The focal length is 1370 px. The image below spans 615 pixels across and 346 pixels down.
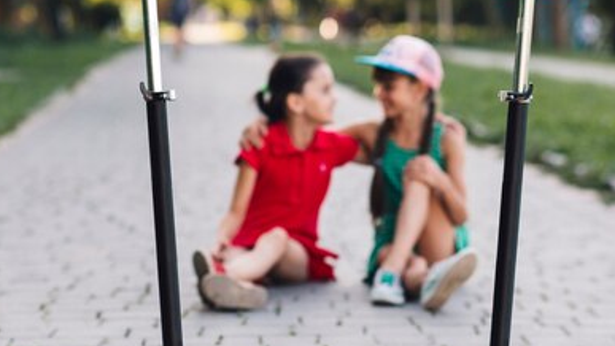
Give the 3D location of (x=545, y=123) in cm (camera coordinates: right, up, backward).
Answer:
(259, 54, -1484)

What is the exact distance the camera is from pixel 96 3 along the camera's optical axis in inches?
2533

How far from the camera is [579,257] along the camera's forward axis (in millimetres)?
7574

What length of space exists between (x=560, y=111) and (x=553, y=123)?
1.58 metres

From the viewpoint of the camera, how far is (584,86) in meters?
22.0

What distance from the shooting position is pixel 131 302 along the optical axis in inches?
250

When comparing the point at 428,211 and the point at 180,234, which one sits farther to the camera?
the point at 180,234

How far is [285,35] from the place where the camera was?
2476 inches

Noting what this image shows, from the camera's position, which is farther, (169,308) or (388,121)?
(388,121)

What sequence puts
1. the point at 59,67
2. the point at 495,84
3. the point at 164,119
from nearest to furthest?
the point at 164,119 → the point at 495,84 → the point at 59,67

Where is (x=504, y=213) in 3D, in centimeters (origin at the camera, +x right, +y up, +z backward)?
(54, -11, -373)

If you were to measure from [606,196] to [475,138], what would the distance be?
4410 millimetres

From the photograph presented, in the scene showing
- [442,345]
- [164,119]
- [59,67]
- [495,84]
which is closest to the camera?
[164,119]

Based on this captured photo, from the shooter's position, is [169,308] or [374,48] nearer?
[169,308]

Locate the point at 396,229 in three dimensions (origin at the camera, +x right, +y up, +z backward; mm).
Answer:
(411, -261, -6298)

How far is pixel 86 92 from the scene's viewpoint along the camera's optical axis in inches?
879

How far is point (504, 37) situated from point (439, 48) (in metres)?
12.6

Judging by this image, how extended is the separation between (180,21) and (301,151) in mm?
27628

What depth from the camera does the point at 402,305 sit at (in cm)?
622

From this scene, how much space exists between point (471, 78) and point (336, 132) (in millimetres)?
17771

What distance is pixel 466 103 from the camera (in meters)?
18.3

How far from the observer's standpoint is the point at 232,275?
6.16 meters

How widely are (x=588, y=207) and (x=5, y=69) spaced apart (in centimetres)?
2023
